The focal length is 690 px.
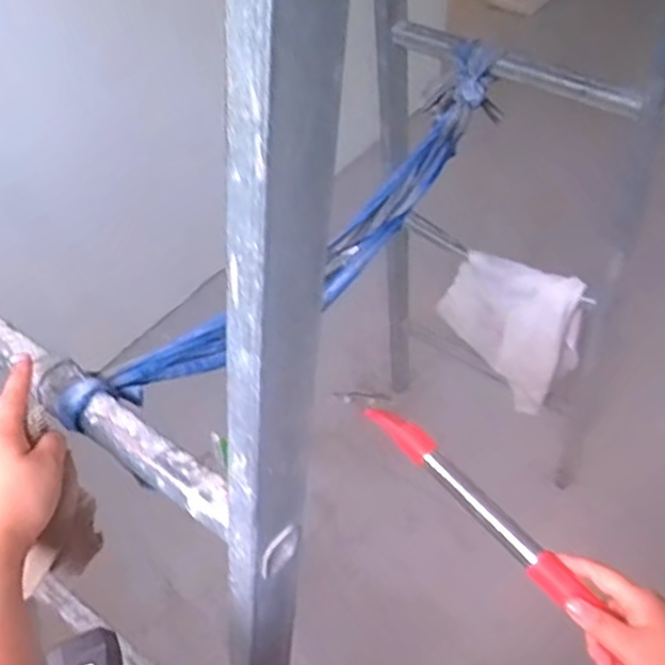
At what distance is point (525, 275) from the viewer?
1225 millimetres

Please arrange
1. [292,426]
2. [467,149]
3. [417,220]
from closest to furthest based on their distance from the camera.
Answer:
[292,426] → [467,149] → [417,220]

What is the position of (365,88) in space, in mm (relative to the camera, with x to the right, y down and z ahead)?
(51, -384, 1088)

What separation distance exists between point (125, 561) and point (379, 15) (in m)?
1.197

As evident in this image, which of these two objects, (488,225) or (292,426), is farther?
(488,225)

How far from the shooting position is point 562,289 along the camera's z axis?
119.7 centimetres

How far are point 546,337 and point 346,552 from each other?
0.704 meters

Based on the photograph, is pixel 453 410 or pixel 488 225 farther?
pixel 453 410

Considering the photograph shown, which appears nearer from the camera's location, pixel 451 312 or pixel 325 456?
pixel 451 312

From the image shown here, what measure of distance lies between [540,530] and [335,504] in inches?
27.20

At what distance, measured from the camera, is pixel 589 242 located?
1.081 metres

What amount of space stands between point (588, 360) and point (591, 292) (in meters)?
0.247

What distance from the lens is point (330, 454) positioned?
161.4cm

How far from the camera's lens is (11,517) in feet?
1.349

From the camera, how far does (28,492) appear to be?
42.9cm

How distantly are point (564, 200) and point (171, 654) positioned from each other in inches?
47.98

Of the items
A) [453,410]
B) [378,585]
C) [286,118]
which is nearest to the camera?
[286,118]

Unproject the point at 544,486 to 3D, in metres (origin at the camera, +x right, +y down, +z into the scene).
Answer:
(0.567, 0.413, 1.847)

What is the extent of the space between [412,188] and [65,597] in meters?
0.653

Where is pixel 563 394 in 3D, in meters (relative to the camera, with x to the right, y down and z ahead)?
(0.493, 0.133, 1.474)

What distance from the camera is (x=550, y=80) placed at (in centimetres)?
90.9

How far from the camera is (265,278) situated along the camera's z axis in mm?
317

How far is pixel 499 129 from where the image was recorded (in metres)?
1.010
